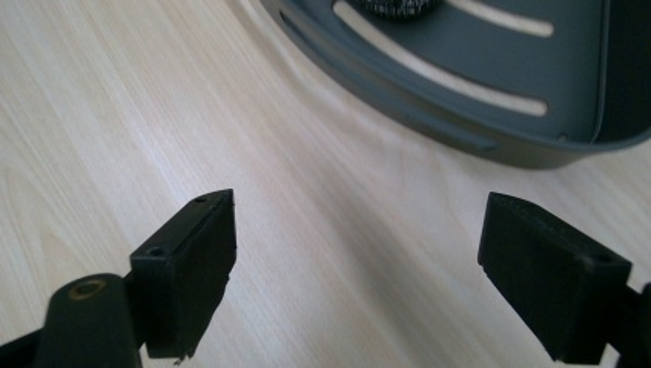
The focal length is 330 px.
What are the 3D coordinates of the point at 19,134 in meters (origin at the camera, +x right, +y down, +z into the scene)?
(-0.169, -0.027, 0.183)

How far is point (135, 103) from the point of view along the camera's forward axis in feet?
0.59

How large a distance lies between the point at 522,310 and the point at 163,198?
6.38 inches

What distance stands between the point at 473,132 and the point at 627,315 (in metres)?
0.09

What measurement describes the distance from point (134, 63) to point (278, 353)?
17.0 centimetres

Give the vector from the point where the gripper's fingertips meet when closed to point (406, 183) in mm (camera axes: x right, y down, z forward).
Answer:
(30, -7, 49)

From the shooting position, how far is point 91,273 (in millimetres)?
171

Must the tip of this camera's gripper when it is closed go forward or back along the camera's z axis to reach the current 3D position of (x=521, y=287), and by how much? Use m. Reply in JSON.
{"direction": "back", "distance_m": 0.032}

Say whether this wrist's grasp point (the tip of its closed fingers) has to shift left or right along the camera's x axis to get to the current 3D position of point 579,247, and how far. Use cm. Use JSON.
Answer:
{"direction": "right", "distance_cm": 4.2}

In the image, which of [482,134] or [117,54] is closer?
[482,134]

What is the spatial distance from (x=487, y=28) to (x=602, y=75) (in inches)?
2.26

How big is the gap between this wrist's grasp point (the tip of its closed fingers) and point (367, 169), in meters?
0.06

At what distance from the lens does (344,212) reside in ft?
0.54

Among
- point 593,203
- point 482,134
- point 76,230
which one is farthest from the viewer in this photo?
point 76,230

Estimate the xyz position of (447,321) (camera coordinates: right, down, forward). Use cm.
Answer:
(5.7, 6.4, 15.3)

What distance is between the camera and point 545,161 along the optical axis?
141 millimetres

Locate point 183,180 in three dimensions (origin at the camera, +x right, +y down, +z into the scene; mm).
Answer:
(-73, -2, 172)

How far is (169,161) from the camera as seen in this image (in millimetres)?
174

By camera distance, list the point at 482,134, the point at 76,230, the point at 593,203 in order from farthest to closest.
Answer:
1. the point at 76,230
2. the point at 593,203
3. the point at 482,134

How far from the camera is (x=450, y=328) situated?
0.501 feet

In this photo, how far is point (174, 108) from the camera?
0.581 feet

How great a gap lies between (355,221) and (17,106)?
0.20m

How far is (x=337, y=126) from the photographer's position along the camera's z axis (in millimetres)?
168

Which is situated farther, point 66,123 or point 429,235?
point 66,123

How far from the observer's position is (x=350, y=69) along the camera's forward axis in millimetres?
151

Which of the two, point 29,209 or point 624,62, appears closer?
point 624,62

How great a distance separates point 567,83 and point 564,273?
5.20 inches
